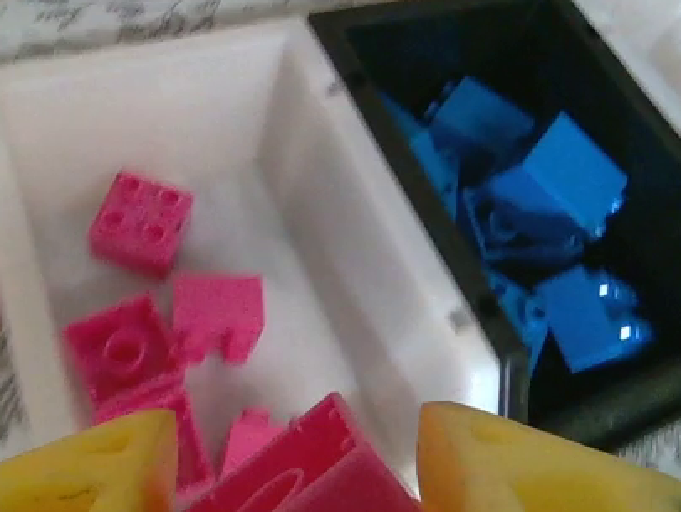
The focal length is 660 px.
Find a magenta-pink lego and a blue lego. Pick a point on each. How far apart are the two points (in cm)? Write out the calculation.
Magenta-pink lego: pixel (140, 224), depth ≈ 24.6 cm
Blue lego: pixel (591, 309), depth ≈ 22.7 cm
Difference across the image ≈ 16.4 cm
Depth difference = 24.6 − 22.7 = 1.9 cm
Distance = √(difference across the image² + depth difference²) = √(16.4² + 1.9²) = 16.5 cm
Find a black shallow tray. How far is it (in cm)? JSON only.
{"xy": [680, 240], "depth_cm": 24.6}
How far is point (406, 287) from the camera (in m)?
0.199
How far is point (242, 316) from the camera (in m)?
0.226
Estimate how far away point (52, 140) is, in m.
0.226
